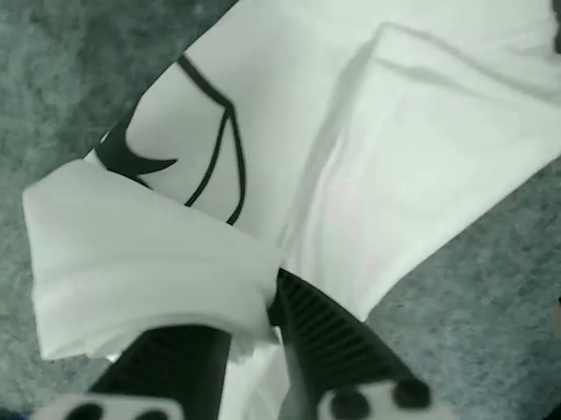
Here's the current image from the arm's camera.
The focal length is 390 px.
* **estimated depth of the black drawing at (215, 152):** 0.190 metres
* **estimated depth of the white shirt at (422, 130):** 0.169 metres
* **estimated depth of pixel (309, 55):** 0.158 metres
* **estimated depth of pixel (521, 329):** 0.207 metres
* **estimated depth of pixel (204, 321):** 0.127 metres
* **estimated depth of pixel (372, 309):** 0.203 metres
